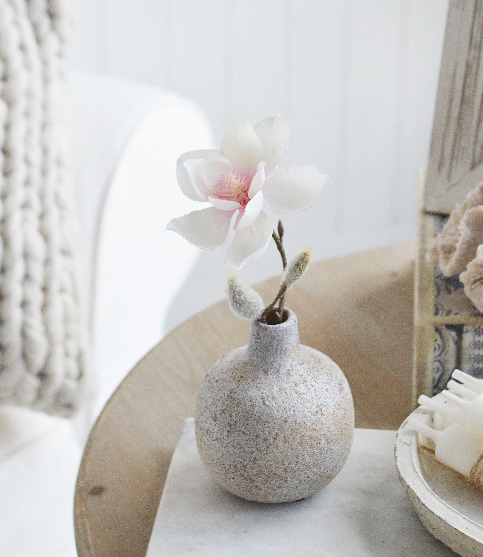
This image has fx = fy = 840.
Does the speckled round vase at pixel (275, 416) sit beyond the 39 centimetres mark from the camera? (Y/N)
Y

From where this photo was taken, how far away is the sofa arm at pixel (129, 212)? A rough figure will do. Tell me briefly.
Close to 110 centimetres.

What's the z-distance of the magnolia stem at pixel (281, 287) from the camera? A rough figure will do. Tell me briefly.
Estimated at 62 centimetres.

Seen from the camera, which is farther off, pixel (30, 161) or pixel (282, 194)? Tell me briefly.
It's pixel (30, 161).

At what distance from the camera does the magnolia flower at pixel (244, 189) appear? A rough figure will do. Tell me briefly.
60 centimetres or so.

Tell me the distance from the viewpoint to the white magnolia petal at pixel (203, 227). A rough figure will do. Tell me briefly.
The white magnolia petal at pixel (203, 227) sits about 60 centimetres away.

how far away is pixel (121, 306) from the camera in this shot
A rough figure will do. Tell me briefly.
Somewhere near 112 centimetres.

